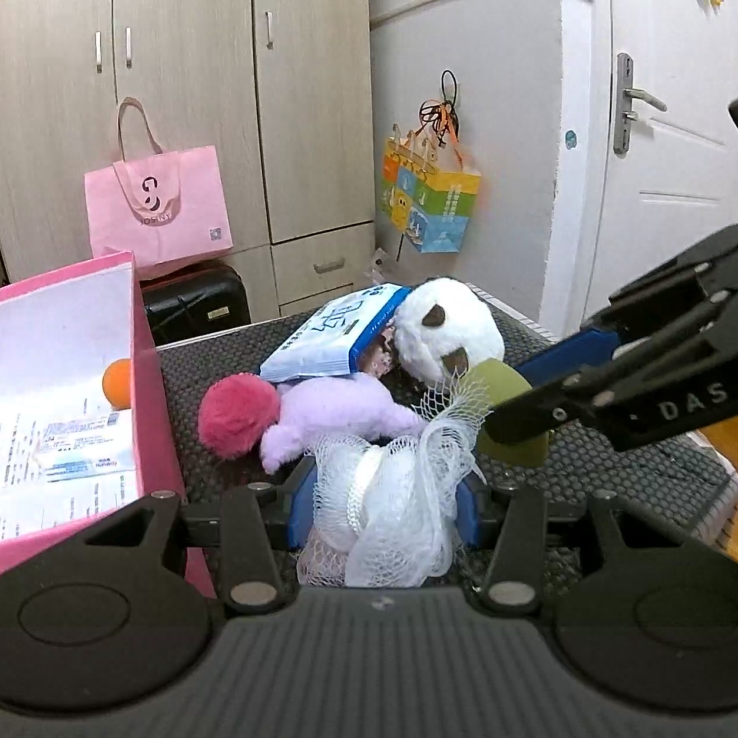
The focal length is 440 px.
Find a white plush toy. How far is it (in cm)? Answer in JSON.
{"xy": [447, 330], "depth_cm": 29.3}
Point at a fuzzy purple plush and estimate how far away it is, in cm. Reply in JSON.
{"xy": [356, 405], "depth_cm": 26.7}
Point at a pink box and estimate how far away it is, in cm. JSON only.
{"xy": [48, 330], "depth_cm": 30.6}
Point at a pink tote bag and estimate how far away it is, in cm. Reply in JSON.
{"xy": [159, 205], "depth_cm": 82.2}
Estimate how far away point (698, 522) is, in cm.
21.2
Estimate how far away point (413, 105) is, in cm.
99.7
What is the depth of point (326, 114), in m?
1.051
